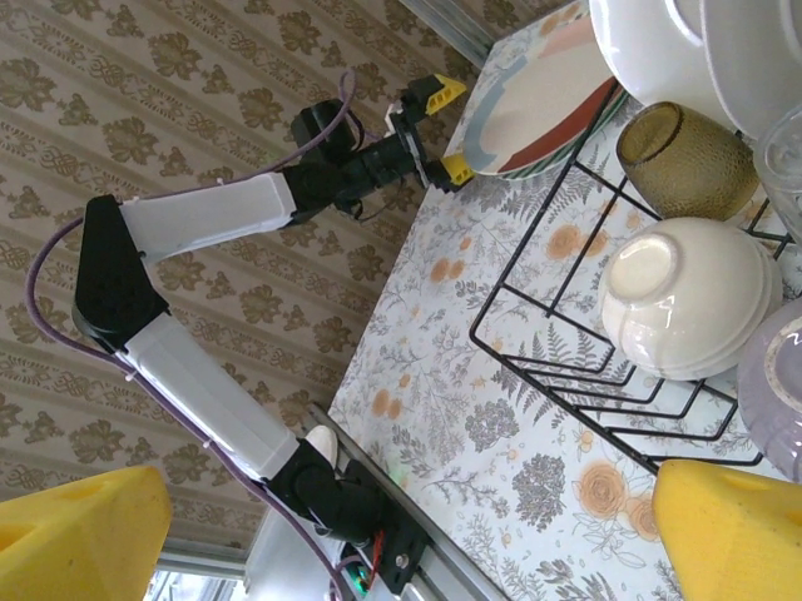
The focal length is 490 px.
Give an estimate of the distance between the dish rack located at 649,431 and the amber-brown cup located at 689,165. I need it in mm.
188
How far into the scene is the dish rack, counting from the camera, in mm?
354
